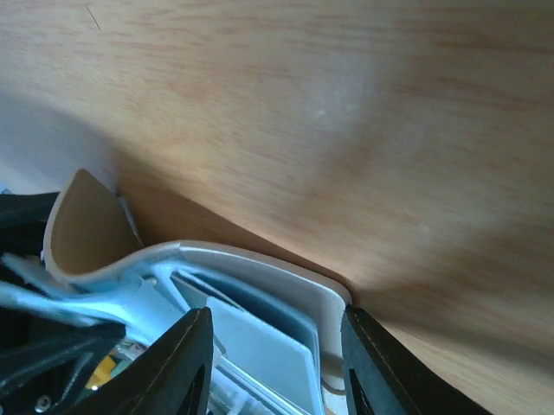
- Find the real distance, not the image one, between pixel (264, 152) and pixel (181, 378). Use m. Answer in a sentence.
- Measured point to point, pixel (264, 152) and pixel (181, 378) are 0.050m apart.
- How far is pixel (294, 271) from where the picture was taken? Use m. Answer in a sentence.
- Along the camera's viewing axis, pixel (294, 271) is 0.098m out.
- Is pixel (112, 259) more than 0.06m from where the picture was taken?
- yes
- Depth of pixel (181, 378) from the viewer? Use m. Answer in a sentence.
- The distance from the camera to pixel (181, 378) comes out to 0.069m.
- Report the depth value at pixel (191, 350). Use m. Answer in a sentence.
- The z-distance from the camera to pixel (191, 350) is 0.076m.
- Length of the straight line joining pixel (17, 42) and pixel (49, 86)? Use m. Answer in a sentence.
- A straight line from pixel (17, 42) to pixel (49, 86) would be 0.016m long.
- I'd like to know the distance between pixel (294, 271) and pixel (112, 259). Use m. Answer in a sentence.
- In the real scene, pixel (294, 271) and pixel (112, 259) are separated by 0.098m, point to point.
